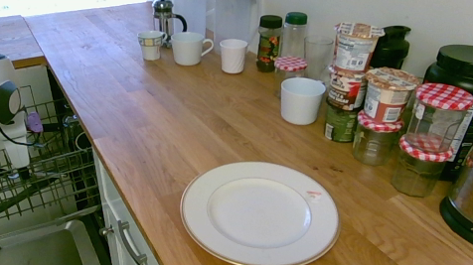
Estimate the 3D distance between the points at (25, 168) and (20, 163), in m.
0.116
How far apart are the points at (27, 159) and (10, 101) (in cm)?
16.5
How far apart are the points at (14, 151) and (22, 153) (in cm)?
1.8
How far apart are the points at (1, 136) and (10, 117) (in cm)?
8.0
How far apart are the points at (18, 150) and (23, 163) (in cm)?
3.7
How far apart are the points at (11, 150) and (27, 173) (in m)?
0.161
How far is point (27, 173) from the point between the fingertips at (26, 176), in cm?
2.0
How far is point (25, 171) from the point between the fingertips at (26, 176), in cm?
2.8
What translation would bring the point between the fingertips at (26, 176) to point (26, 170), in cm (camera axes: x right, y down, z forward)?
1.1, -1.8, -2.3
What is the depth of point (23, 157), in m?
0.916
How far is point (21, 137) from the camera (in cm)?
90.8
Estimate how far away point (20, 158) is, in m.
0.913
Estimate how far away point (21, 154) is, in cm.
91.0
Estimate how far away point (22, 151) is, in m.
0.908
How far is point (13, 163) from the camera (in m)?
0.911
